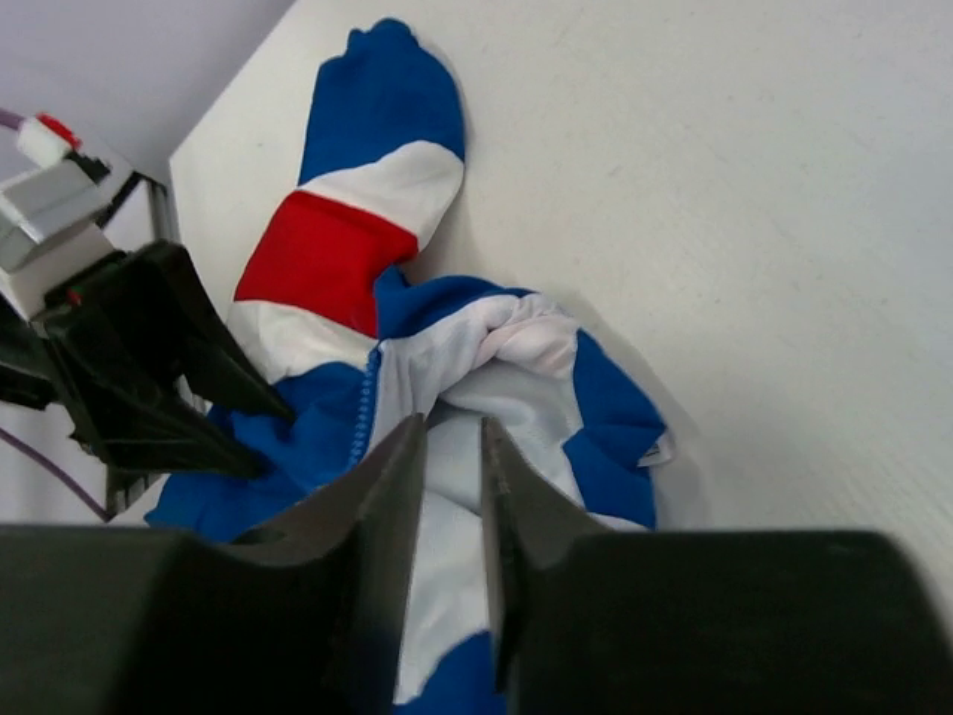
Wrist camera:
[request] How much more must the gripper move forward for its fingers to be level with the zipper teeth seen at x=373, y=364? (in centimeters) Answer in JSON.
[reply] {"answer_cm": 7.6}
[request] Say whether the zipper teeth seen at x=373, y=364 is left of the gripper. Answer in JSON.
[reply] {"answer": true}
